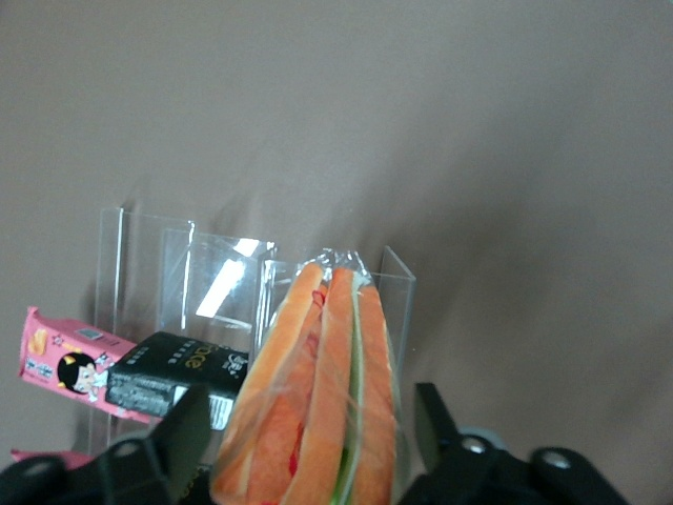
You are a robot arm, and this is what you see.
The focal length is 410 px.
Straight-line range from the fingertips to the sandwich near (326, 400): 24 millimetres.
